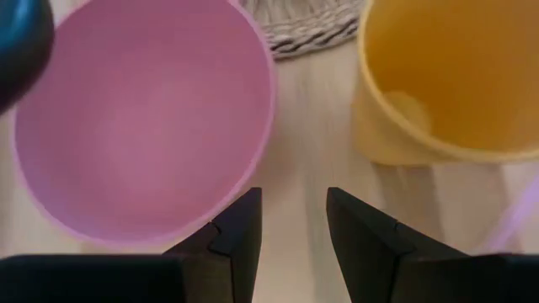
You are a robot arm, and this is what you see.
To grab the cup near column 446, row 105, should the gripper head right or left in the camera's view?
Right.

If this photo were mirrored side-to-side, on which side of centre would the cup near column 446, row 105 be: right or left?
Left.

